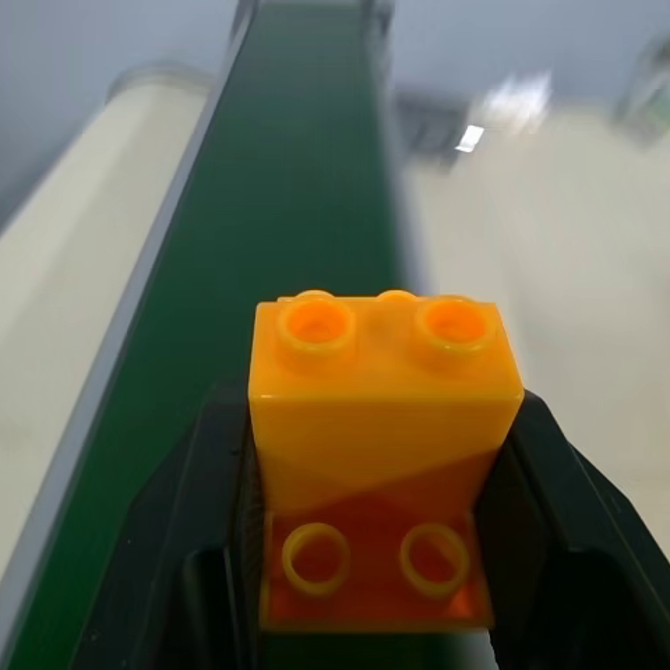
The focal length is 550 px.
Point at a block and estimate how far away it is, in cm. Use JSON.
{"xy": [378, 420], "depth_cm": 7.0}
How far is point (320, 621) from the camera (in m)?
0.076
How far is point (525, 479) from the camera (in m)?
0.067
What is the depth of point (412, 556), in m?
0.079
